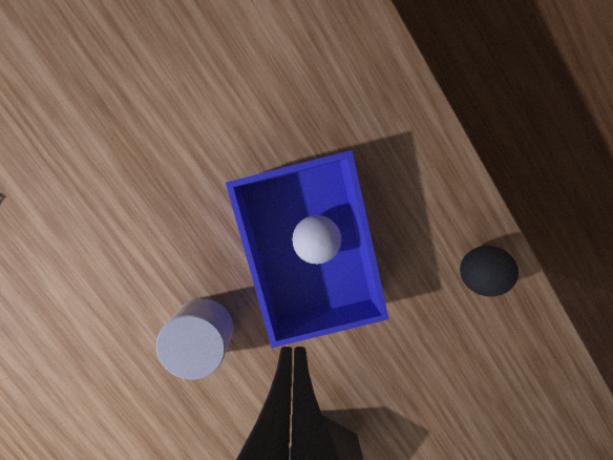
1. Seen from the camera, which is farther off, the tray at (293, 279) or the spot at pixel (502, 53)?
The spot at pixel (502, 53).
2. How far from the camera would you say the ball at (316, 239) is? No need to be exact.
25 centimetres.
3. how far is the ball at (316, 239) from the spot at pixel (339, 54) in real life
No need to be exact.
15 centimetres.
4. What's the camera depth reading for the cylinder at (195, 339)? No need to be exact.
26 centimetres.
